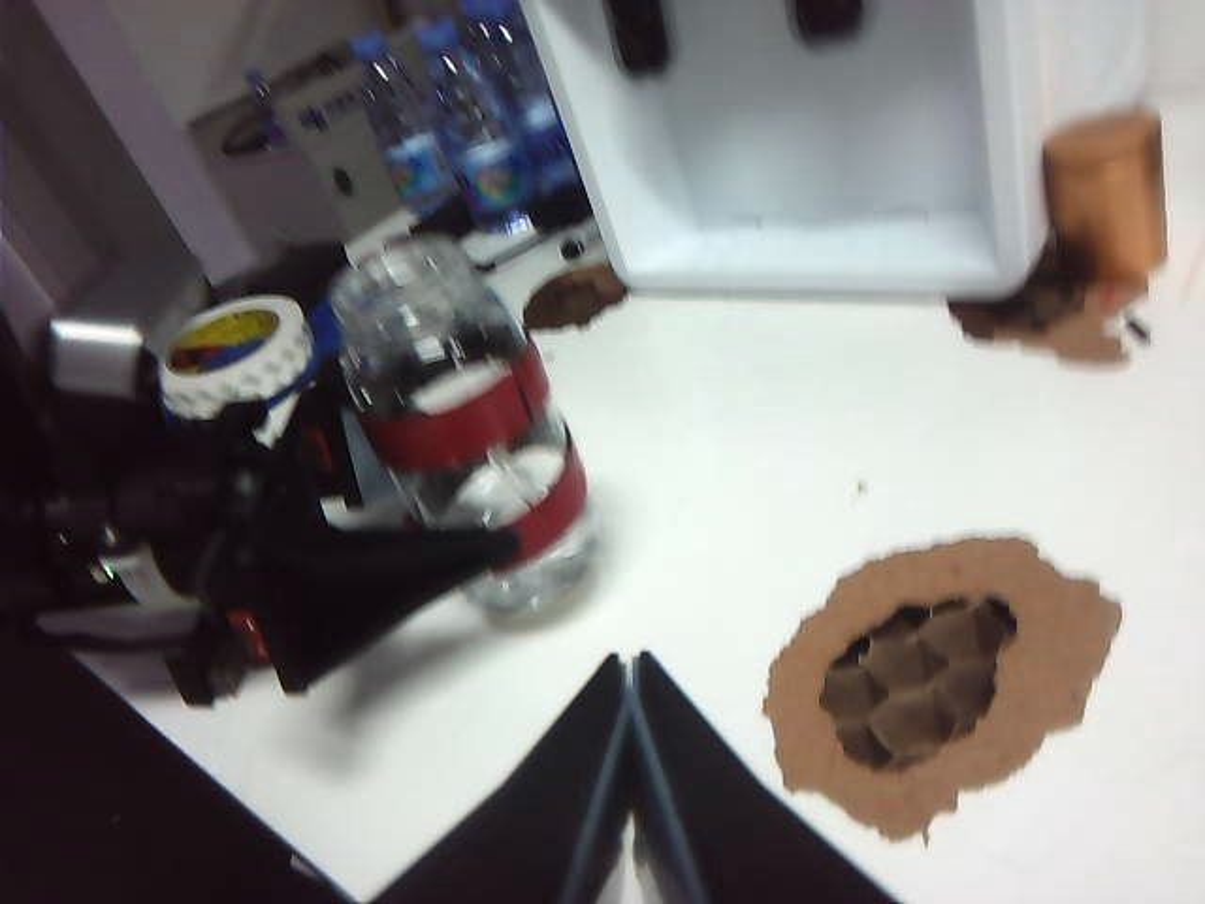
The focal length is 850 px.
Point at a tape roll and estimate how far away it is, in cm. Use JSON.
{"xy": [245, 349], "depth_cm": 60.1}
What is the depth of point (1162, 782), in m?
0.213
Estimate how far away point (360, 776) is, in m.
0.307
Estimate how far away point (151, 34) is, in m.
2.305
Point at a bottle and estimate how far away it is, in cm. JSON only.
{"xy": [441, 368], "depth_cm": 26.4}
